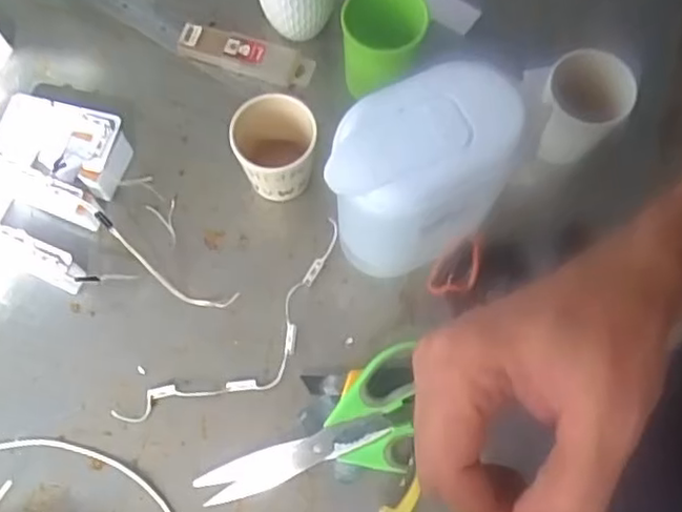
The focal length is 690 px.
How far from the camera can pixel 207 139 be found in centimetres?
68.6

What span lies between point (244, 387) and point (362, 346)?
0.109 metres

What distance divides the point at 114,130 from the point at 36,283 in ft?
0.525

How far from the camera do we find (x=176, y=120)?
689mm

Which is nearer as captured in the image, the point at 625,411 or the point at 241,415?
the point at 625,411

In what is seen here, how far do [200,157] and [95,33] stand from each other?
208 millimetres

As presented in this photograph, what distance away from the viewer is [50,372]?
594 mm

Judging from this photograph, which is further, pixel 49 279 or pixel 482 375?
pixel 49 279

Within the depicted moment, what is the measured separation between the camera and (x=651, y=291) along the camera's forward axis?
25.2 cm

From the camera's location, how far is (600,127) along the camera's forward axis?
0.581m

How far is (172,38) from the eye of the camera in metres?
0.731

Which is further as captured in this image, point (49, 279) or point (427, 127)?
point (49, 279)

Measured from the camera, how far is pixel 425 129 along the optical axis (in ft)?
1.533

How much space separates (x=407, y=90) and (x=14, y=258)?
400 mm

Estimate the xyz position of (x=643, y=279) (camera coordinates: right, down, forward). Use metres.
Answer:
(0.111, 0.009, 0.259)

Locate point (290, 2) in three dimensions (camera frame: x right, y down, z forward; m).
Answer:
(-0.047, -0.234, 0.636)

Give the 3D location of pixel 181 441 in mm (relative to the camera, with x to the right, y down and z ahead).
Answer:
(-137, 159, 586)

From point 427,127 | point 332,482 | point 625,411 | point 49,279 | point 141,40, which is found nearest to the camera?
point 625,411

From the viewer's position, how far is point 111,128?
0.627m

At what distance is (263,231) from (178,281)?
0.091m

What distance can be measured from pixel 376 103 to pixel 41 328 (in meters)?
0.368

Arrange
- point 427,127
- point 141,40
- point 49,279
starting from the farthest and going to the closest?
point 141,40 > point 49,279 > point 427,127

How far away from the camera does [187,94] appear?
70.0 cm
